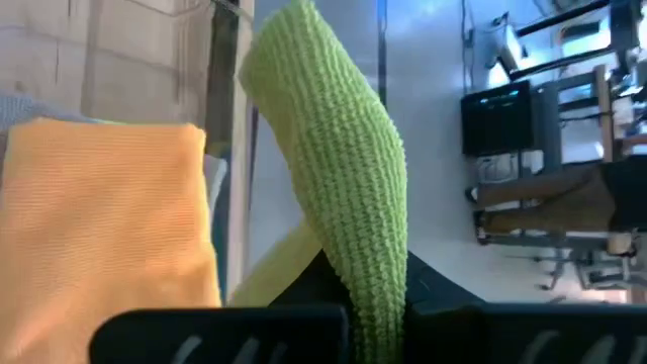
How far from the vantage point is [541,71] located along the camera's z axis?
3103 millimetres

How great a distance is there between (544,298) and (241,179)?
4406mm

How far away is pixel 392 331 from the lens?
0.07 m

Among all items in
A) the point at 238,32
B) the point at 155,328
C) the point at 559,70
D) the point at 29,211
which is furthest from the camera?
the point at 559,70

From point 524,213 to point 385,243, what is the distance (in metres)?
2.69

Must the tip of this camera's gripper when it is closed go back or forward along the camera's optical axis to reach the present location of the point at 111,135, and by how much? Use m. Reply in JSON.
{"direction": "forward", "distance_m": 0.099}

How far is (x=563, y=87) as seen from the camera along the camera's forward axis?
2631 mm

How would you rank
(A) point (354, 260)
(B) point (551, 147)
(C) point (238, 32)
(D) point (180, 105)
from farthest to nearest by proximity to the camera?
1. (B) point (551, 147)
2. (C) point (238, 32)
3. (D) point (180, 105)
4. (A) point (354, 260)

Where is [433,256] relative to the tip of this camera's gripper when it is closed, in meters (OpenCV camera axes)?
(0.723, 0.485, 2.162)

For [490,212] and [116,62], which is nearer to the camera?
[116,62]

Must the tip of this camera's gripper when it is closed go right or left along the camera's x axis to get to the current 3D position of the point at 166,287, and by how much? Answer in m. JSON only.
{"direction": "left", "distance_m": 0.119}

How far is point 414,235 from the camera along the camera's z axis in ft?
7.04

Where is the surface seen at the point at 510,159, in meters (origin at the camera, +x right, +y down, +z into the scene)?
(1.750, -0.232, 3.128)

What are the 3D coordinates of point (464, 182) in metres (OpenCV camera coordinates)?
(1.118, -0.008, 2.670)

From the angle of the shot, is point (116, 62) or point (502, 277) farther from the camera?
point (502, 277)

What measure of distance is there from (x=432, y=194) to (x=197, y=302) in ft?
7.36

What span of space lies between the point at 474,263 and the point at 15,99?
2.94 meters

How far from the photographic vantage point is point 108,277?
0.660 feet

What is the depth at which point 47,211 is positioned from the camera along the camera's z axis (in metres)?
0.18

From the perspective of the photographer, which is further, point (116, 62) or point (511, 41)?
point (511, 41)

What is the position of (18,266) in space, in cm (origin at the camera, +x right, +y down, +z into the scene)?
(-16.7, 4.5, 17.6)

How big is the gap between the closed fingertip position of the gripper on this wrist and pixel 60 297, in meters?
0.19

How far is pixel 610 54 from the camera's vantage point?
2723mm

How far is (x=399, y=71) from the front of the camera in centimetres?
214.4

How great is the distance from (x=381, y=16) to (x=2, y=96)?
2.15 m

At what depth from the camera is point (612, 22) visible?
2.63m

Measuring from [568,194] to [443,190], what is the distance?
2.509 ft
